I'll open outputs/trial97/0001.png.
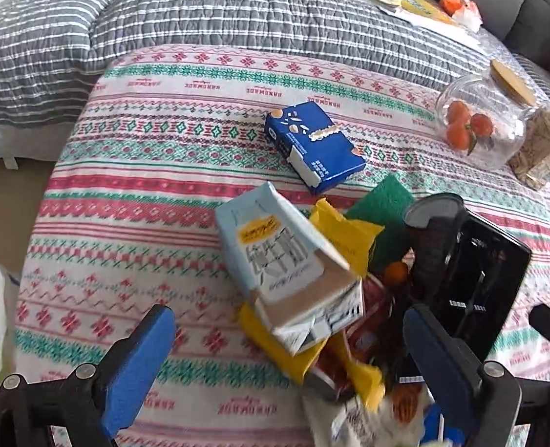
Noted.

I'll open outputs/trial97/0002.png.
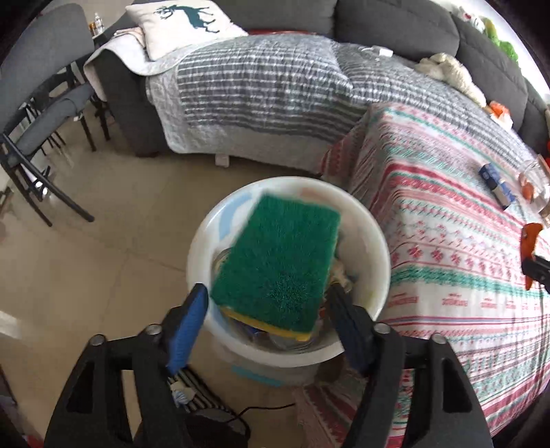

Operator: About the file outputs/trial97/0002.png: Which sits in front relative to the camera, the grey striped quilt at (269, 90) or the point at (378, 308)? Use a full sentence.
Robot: Measured from the camera, the closer of the grey striped quilt at (269, 90) and the point at (378, 308) is the point at (378, 308).
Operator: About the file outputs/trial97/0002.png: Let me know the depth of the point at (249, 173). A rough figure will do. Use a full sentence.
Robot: The range from the camera to the point at (249, 173) is 652 mm.
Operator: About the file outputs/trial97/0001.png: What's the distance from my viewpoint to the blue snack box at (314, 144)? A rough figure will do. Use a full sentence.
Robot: From the lens, the blue snack box at (314, 144) is about 270 mm away.
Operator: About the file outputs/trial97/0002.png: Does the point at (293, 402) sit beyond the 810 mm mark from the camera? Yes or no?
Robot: No
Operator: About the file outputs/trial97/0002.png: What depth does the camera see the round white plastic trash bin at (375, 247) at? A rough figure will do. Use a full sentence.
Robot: The round white plastic trash bin at (375, 247) sits 184 mm from the camera.
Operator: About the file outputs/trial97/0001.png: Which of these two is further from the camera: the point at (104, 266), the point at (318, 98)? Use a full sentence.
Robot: Ranking the point at (104, 266) and the point at (318, 98) by depth, the farther comes out as the point at (318, 98).
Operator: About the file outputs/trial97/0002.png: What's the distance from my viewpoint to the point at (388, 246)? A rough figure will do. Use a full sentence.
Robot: The image puts the point at (388, 246) at a depth of 209 mm.
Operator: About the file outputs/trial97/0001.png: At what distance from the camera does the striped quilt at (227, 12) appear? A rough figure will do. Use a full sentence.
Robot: The scene depth at the striped quilt at (227, 12) is 341 mm.
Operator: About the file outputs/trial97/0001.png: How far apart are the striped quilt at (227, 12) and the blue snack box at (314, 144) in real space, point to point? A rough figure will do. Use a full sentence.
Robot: The real-world distance between the striped quilt at (227, 12) and the blue snack box at (314, 144) is approximately 257 mm.
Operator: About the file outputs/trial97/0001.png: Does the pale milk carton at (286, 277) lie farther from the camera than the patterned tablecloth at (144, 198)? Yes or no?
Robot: No
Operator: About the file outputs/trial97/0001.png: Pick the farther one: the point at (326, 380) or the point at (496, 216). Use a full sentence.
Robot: Measured from the camera, the farther of the point at (326, 380) and the point at (496, 216) is the point at (496, 216).
